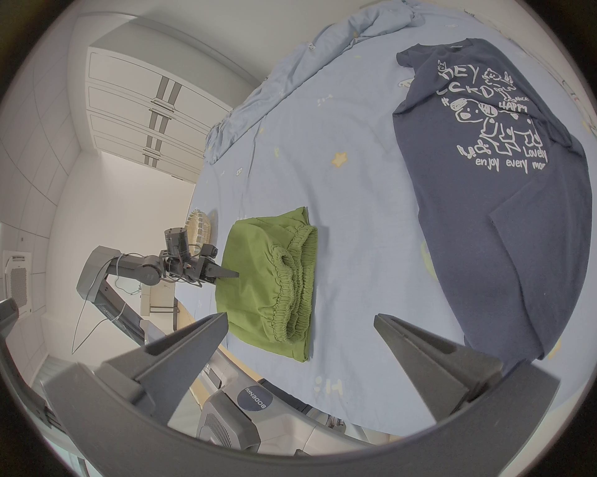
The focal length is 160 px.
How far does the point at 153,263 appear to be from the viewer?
31.6 cm

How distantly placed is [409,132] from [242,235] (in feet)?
1.250

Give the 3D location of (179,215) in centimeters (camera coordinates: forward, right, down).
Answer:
(266.5, -228.8, -43.4)

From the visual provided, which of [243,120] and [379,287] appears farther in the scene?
[243,120]

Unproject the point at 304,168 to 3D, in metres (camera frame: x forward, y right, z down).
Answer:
(0.340, 0.015, -0.156)

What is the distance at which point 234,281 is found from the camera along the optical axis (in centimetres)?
34.1

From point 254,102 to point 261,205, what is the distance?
0.612 meters

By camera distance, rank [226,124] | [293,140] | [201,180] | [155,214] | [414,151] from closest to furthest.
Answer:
[414,151] → [293,140] → [226,124] → [201,180] → [155,214]

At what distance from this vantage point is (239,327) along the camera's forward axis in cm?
30.4

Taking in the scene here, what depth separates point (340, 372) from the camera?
0.191 m

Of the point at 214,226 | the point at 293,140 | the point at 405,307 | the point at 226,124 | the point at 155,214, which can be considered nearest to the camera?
the point at 405,307

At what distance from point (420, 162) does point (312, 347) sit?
0.324 metres

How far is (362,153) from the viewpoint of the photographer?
251 mm

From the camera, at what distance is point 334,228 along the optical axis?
259 millimetres

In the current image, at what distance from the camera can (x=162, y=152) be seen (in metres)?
1.421

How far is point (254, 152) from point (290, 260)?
0.476 m

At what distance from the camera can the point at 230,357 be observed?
0.413m

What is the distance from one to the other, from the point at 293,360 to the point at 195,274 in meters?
0.271

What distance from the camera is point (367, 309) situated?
0.194 m

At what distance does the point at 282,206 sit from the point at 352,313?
0.257m

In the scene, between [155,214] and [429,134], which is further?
[155,214]

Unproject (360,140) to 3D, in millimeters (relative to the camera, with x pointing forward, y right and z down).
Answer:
(258, 116, -181)

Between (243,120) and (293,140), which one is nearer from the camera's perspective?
(293,140)
